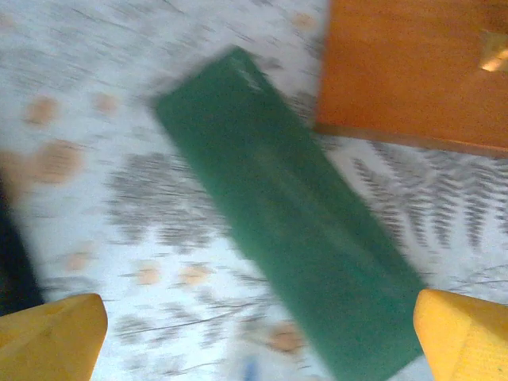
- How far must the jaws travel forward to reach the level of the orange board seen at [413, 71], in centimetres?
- About 12.8 centimetres
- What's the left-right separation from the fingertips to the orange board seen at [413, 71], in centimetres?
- 9.5 centimetres right
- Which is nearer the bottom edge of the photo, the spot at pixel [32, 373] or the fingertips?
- The spot at pixel [32, 373]
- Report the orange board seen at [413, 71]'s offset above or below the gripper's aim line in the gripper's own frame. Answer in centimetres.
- 5.8 centimetres up
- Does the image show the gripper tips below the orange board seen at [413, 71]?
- Yes
